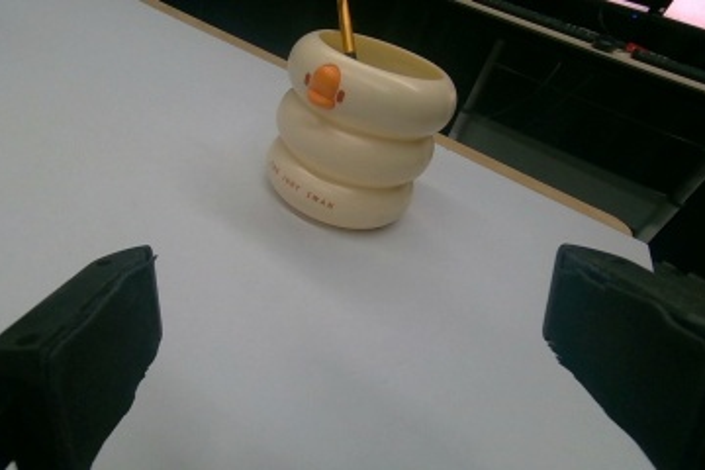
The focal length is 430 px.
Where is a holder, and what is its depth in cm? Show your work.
Position in the image: (359, 134)
Endpoints: (289, 90), (429, 160)
Apparent size = √((429 − 289)² + (160 − 90)²) = 157 px
Actual size ≈ 9.4 cm
Depth = focal length × actual size ÷ apparent size = 430 × 9.4 ÷ 157 = 25.7 cm
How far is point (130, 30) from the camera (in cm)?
48.1
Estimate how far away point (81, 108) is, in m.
0.311
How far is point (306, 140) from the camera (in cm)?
24.3
